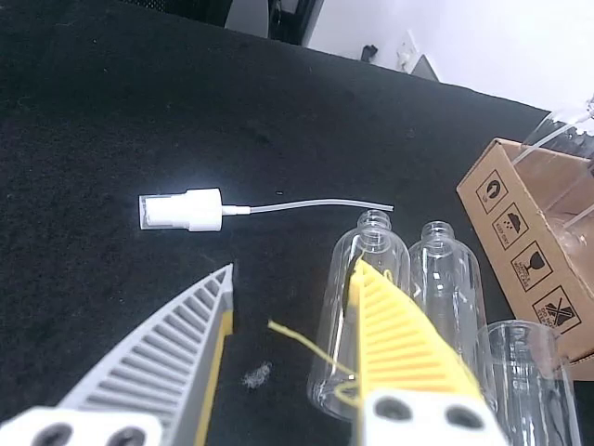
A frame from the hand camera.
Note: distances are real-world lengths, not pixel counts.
The point at column 271, row 112 and the point at column 398, row 149 are 106mm apart.
The real-world distance between the point at column 438, row 206 and the point at column 237, row 37 is approximately 232mm.
Seen from the camera, the point at column 398, row 149 lies further off than the point at column 129, row 297 by about 143mm.
Of the point at column 237, row 37 and the point at column 585, row 213, the camera is farther from the point at column 237, row 37.
From the viewpoint of this photo, the point at column 438, row 206 is 307mm away.
The point at column 61, row 55 sits 297mm from the camera.
